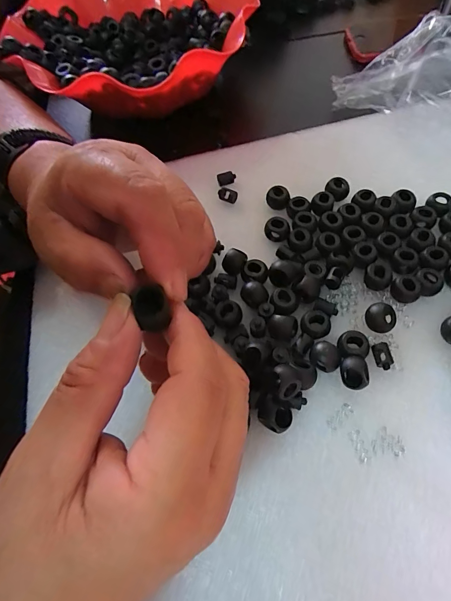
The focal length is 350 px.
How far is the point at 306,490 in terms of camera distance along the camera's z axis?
181mm

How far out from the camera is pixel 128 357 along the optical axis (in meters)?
0.12

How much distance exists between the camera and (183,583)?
170 mm

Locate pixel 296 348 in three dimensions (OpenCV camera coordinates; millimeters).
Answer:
(42, 27, 205)

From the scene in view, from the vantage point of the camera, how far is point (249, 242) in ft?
0.83

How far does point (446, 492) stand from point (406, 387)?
0.05 meters

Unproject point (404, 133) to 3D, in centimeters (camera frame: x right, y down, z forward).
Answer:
(14.9, -13.9, 27.9)

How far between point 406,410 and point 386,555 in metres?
0.07

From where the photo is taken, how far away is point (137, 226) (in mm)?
127

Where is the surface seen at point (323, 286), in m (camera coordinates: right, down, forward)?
(0.063, -0.010, 0.222)

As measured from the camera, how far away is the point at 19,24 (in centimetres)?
32.5

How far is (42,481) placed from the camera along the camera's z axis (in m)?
0.11

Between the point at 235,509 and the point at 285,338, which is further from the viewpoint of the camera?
the point at 285,338

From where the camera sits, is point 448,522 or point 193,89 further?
point 193,89

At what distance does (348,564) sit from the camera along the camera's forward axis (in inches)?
6.49

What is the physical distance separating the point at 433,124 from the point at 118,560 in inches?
13.26

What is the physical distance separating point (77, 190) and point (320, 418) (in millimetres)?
162

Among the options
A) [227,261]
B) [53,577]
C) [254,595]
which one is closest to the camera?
[53,577]

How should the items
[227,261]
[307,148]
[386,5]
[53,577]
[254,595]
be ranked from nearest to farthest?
[53,577]
[254,595]
[227,261]
[307,148]
[386,5]

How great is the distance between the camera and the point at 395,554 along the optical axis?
164mm

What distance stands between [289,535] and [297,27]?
48.5 cm

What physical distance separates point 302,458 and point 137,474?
0.11 metres

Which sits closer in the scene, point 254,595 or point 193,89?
point 254,595
